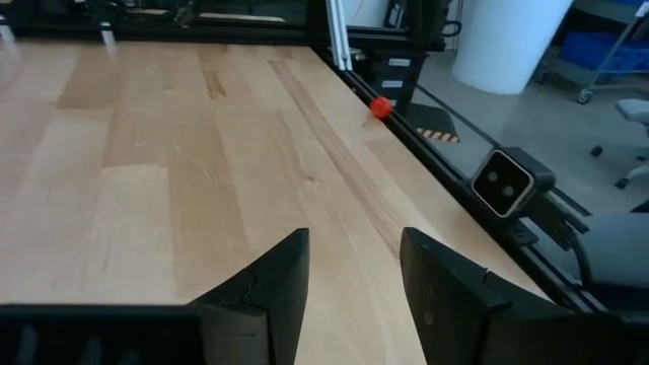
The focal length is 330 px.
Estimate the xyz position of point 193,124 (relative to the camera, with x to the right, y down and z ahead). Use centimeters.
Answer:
(-13.2, -6.1, 32.1)

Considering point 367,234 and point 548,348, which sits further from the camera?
point 367,234

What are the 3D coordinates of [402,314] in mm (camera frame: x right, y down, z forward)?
(45, 77, 196)

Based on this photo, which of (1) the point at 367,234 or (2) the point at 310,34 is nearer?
(1) the point at 367,234

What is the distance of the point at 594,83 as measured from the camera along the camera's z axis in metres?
2.805

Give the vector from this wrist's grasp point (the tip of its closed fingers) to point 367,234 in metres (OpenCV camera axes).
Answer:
(0.020, 0.017, 0.134)

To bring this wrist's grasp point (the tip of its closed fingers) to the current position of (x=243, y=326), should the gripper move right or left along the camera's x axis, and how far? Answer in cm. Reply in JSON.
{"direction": "left", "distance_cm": 2.2}

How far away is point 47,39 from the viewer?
0.421 m

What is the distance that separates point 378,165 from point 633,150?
2.960 m

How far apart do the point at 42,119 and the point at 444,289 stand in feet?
1.193

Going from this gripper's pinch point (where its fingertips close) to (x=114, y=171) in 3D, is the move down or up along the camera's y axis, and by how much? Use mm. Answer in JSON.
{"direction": "up", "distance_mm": 30}

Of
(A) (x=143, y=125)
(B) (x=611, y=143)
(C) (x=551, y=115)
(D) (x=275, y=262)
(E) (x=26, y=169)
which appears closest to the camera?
(D) (x=275, y=262)

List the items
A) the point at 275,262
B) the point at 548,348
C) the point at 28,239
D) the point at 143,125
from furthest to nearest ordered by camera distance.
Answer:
the point at 143,125
the point at 28,239
the point at 275,262
the point at 548,348

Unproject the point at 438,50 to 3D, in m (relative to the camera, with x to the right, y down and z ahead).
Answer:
(0.226, -0.276, 0.664)

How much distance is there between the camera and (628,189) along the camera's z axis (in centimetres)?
190.1

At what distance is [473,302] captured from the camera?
62 mm

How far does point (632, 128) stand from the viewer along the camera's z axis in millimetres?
2677

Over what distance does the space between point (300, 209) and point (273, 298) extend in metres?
0.191

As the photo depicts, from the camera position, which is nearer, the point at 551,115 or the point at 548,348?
the point at 548,348

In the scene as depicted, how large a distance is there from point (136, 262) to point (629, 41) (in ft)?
12.281

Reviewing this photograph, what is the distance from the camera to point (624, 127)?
2.666 metres

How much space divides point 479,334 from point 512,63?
319.9cm

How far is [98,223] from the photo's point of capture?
0.695 feet

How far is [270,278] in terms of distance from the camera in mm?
70

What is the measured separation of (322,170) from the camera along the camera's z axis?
11.65 inches

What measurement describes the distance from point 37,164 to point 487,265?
1.129 feet

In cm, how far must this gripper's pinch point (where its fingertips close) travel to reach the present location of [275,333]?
5.2
